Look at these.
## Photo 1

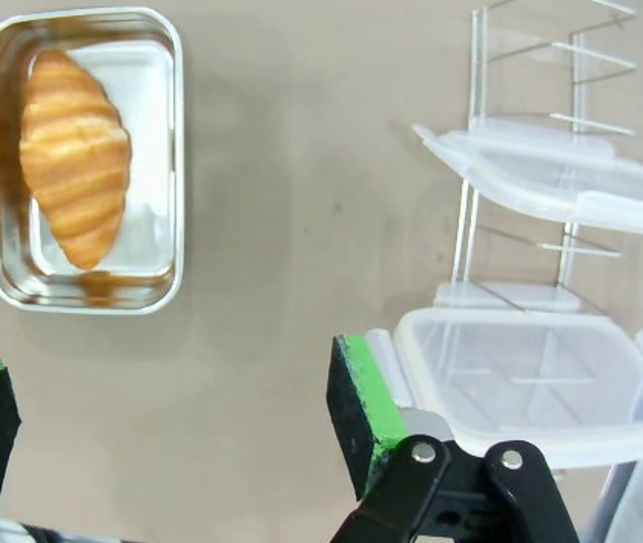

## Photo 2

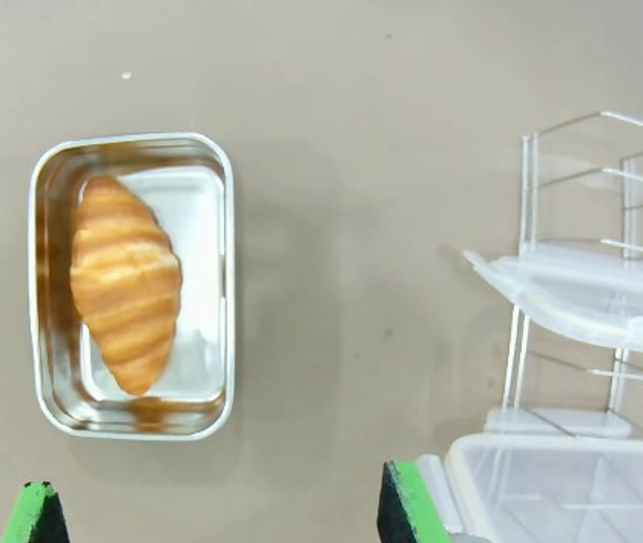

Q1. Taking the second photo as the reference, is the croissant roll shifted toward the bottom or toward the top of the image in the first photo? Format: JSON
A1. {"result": "toward the top"}

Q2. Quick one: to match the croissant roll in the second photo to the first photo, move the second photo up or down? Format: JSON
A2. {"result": "up"}

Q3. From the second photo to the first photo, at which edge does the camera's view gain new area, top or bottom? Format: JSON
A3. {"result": "bottom"}

